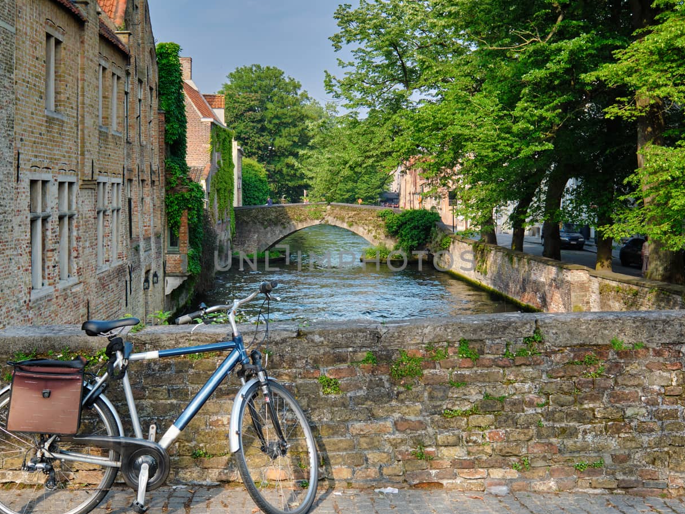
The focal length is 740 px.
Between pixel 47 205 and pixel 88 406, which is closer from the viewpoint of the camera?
pixel 88 406

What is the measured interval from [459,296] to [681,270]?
1438 centimetres

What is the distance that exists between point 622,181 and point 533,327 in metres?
16.7

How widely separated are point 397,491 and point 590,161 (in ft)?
57.2

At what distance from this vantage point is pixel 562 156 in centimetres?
1959

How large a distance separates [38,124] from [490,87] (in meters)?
10.7

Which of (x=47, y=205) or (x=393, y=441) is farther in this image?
(x=47, y=205)

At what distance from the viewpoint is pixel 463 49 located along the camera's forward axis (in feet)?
87.5

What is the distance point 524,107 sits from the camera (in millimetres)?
16751

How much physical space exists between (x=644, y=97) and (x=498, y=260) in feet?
49.6

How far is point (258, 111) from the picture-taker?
78.8 m

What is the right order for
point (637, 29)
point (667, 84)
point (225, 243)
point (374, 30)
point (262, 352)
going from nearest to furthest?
point (262, 352) < point (667, 84) < point (637, 29) < point (374, 30) < point (225, 243)

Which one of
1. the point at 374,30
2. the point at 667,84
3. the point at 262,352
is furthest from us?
the point at 374,30

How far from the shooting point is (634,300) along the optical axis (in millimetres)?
15822

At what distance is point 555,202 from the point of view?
71.2ft

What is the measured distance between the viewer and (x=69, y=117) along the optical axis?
1418 cm

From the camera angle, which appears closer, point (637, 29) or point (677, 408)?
point (677, 408)

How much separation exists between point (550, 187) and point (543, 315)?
17919 millimetres

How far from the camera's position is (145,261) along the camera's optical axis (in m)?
21.5

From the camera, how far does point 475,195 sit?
868 inches

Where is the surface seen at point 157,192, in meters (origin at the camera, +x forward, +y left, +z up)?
(23.27, 5.78, 2.01)

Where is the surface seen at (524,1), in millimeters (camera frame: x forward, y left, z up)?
(16847, -4125, 5777)

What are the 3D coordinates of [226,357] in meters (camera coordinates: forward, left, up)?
(4.35, 0.68, -0.59)
